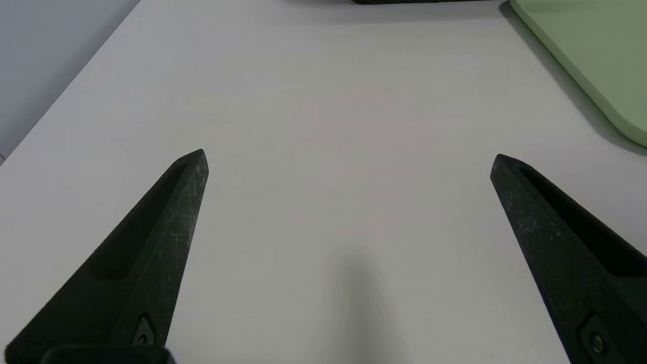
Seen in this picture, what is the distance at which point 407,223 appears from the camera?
0.22 m

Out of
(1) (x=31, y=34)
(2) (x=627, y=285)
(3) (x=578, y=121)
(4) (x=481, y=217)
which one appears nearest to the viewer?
(2) (x=627, y=285)

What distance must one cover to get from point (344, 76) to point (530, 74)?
156 millimetres

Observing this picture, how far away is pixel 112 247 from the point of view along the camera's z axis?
8.1 centimetres

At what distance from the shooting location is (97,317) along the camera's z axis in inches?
2.62

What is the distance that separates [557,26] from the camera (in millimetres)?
371

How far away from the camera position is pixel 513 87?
1.010 ft

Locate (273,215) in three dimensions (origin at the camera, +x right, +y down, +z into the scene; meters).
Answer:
(-0.029, 0.020, 0.227)

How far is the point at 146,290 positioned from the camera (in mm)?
78

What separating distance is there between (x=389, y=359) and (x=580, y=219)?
10.9cm

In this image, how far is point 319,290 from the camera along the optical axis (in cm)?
19.3

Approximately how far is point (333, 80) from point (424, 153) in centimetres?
11.2

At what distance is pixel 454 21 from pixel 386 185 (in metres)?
0.25

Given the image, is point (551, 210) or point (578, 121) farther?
point (578, 121)

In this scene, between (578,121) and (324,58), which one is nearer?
(578,121)

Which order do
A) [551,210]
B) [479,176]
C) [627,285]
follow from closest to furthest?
[627,285]
[551,210]
[479,176]

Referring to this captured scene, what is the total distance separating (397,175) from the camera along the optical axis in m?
0.25

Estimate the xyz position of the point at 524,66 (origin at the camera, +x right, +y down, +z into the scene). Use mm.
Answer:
(174, -100, 330)

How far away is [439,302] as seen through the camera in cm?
18.6

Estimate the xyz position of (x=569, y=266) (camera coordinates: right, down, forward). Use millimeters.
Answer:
(55, 19, 87)

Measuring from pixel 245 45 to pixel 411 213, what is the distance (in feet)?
0.83

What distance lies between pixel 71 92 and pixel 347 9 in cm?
29.0

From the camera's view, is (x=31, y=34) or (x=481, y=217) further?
(x=31, y=34)
